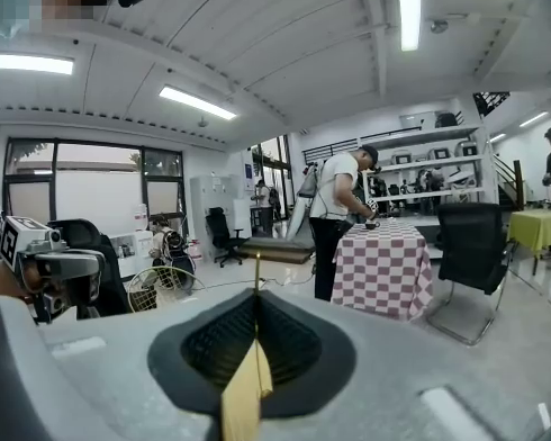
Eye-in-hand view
Q: How far is the spot at (214, 77) from where the picture was taken?
A: Around 5.6ft.
Q: Let me know the depth of the spot at (138, 161).
A: Around 9.3ft.
Q: Along the viewing direction, how far away is the checkered table?
A: Around 3.8ft.
